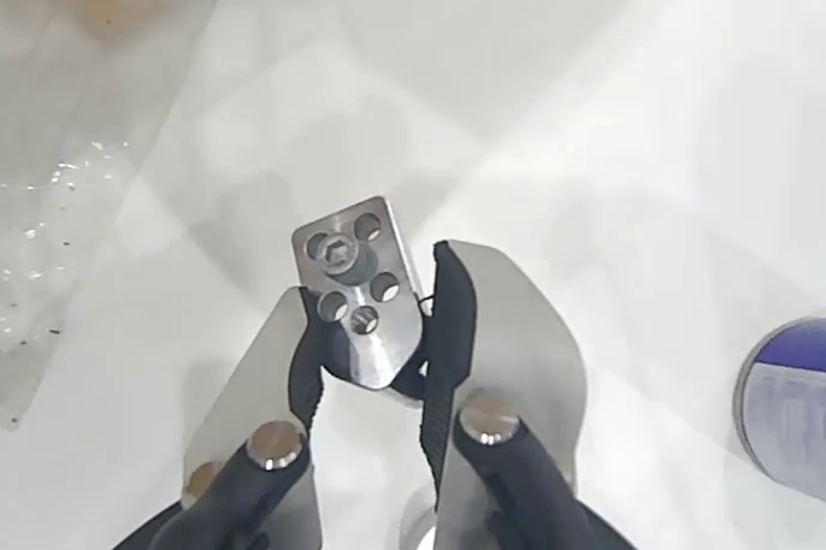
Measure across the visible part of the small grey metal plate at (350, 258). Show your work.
Real span ≈ 3.8 cm
Opposite edges: (337, 212), (391, 381)
Span in pixels = √((391 − 337)² + (381 − 212)²) = 177 px
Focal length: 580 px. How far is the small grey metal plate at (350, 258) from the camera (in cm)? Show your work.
Depth = focal length × real span / span in pixels = 580 × 3.8 / 177 = 12.5 cm
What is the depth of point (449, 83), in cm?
21.0
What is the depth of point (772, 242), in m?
0.212
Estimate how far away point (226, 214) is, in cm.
20.8
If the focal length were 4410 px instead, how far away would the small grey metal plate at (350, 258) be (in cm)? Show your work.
Depth = focal length × real span / span in pixels = 4410 × 3.8 / 177 = 94.7 cm
